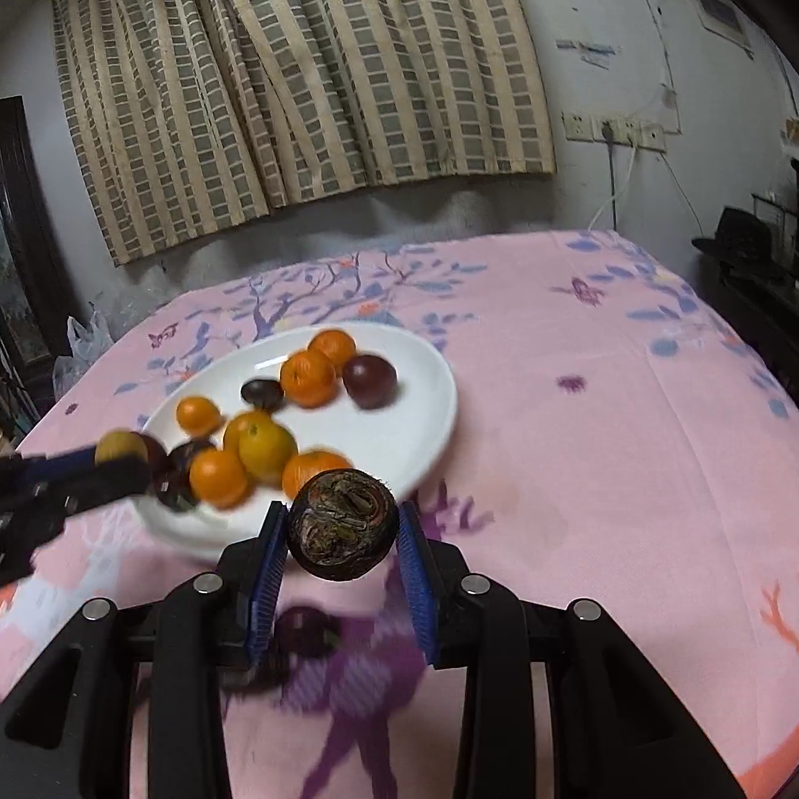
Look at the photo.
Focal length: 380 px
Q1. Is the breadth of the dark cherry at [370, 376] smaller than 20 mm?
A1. No.

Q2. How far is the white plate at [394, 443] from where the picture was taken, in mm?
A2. Roughly 256 mm from the viewpoint.

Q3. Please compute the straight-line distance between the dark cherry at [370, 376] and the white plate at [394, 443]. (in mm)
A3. They're about 52 mm apart.

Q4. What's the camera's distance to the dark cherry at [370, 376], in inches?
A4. Roughly 10.8 in from the viewpoint.

